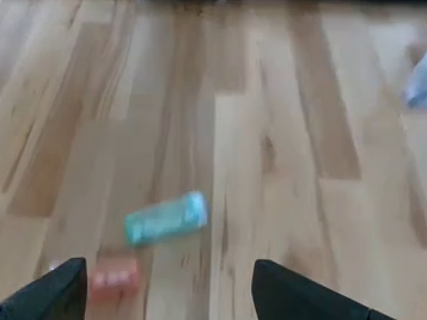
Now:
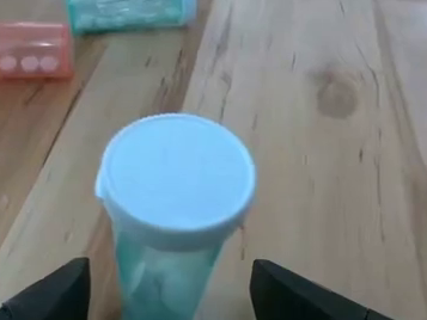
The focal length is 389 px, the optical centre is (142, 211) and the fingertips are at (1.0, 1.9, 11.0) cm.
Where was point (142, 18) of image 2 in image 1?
[174, 230]
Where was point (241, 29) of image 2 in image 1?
[235, 223]
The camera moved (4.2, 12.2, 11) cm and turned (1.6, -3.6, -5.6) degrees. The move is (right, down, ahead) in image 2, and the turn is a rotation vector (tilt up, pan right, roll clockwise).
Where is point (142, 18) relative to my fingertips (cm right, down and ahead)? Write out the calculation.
In image 1: (174, 230)
Lens distortion: small
Without the rotation = (174, 230) rotated by (-1.6, 3.6, 5.6) degrees = (196, 245)
Disparity in y = 245 - 18 = 227 px
Pixels from centre = 245 - 211 = 34 px
Depth = (focal length * move down - pixels from centre * move ahead) / disparity = (389 * 12.2 - 34 * 11) / 227 = (4745.8 - 374) / 227 = 4371.8 / 227 = 19.3 cm
Right of the camera = (x - centre x) * depth / focal length = (142 - 142) * 19.3 / 389 = 0.0 cm
Down from the camera = (y - centre y) * depth / focal length = (18 - 211) * 19.3 / 389 = -9.6 cm
From the fingertips = (right, down, depth) - fingertips = (0.0, -9.6, 19.3) - (1.0, 1.9, 11.0) = (-1.0, -11.5, 8.3) cm
Would closing now pinch that exact spot? no
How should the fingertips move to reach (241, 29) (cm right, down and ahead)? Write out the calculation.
In image 1: (235, 223)
Lens distortion: small
Without the rotation = (235, 223) rotated by (-1.6, 3.6, 5.6) degrees = (259, 245)
Disparity in y = 245 - 29 = 216 px
Pixels from centre = 245 - 211 = 34 px
Depth = (focal length * move down - pixels from centre * move ahead) / disparity = (389 * 12.2 - 34 * 11) / 216 = (4745.8 - 374) / 216 = 4371.8 / 216 = 20.2 cm
Right of the camera = (x - centre x) * depth / focal length = (241 - 142) * 20.2 / 389 = 5.1 cm
Down from the camera = (y - centre y) * depth / focal length = (29 - 211) * 20.2 / 389 = -9.5 cm
From the fingertips = (right, down, depth) - fingertips = (5.1, -9.5, 20.2) - (1.0, 1.9, 11.0) = (4.1, -11.4, 9.2) cm
Would closing now pinch that exact spot? no
